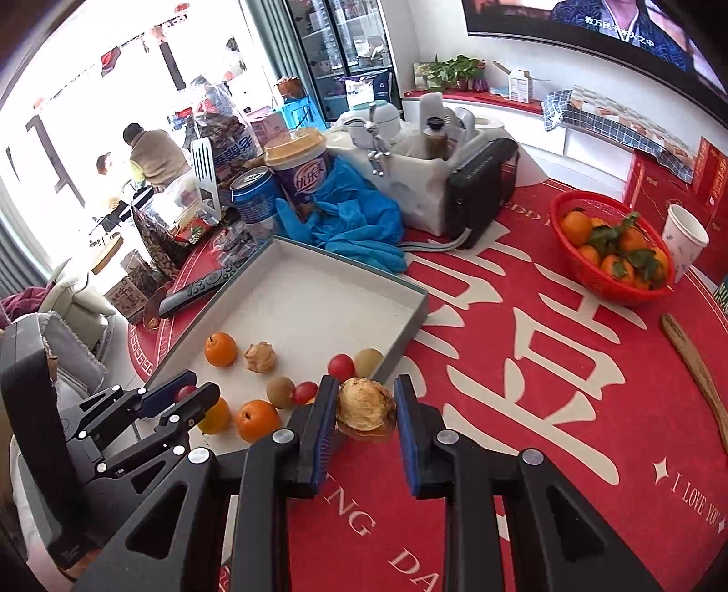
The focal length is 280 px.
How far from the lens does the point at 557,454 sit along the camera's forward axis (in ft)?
0.514

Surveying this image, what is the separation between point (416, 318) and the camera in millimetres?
229

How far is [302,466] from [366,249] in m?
0.241

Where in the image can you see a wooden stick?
(696, 369)

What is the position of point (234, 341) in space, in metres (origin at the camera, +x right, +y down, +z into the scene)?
(-0.137, 0.031, 0.267)

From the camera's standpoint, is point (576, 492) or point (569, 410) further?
point (569, 410)

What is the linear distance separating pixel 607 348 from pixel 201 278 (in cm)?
49.5

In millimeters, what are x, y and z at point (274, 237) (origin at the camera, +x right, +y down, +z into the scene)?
(-113, -91, 322)

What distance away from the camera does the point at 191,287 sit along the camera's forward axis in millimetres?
342

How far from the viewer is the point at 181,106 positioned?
0.979ft

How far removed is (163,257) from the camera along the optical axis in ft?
1.398

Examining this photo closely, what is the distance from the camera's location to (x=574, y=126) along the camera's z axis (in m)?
0.839

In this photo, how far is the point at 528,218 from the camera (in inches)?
12.22

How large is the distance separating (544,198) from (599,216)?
0.097 m

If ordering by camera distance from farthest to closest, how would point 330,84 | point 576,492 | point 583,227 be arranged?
point 330,84 → point 583,227 → point 576,492

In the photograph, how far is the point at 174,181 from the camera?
1.432ft

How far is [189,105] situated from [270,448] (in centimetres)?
51.5

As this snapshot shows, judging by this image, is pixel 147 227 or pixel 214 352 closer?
pixel 214 352

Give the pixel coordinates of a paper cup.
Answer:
[685,239]

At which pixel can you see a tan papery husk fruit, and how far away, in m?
(364, 404), 0.103 m
